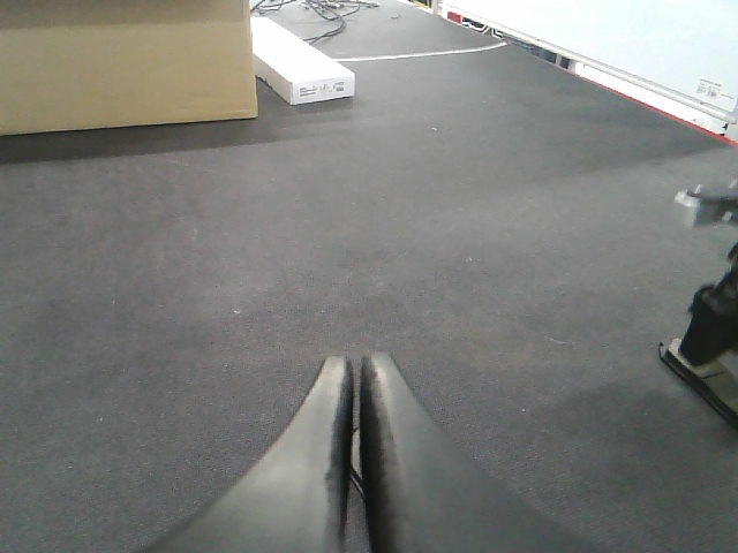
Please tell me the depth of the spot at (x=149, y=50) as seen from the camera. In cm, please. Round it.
91 cm
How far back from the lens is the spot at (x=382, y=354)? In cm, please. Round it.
52 cm
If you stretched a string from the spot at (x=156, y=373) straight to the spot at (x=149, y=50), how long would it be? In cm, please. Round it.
62 cm
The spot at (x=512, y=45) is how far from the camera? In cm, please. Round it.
150 cm
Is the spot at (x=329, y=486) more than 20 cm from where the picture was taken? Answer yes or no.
no
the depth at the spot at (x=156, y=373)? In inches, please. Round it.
20 in
